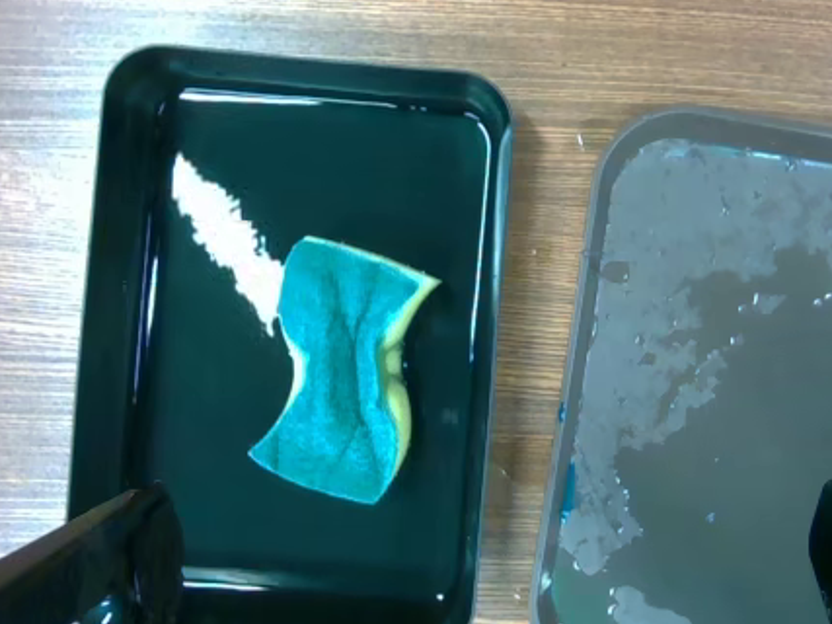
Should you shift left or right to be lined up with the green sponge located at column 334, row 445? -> left
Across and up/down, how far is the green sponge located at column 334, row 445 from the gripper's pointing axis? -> left by 3.0 inches, then down by 4.8 inches
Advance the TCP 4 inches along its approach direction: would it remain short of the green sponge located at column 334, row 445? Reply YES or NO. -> YES
